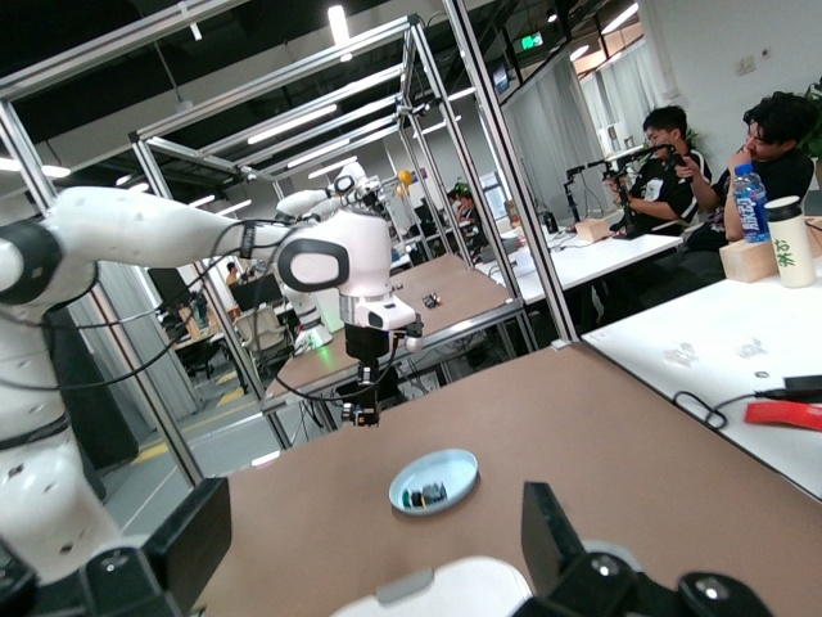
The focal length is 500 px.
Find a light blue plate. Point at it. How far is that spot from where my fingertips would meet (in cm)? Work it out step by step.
Where the fingertips would meet: pixel (381, 491), depth: about 16.4 cm
Light blue plate: pixel (452, 468), depth: about 100.1 cm
Forward = object depth - fingertip depth = 100.1 - 16.4 = 83.7 cm
Right of the fingertips: about 8.9 cm
Down from the fingertips: about 25.9 cm
Distance = sqrt(forward^2 + right^2 + down^2) = sqrt(83.7^2 + 8.9^2 + 25.9^2) = 88.1 cm
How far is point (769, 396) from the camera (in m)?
0.84
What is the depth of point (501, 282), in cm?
252.4
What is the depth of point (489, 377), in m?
1.40
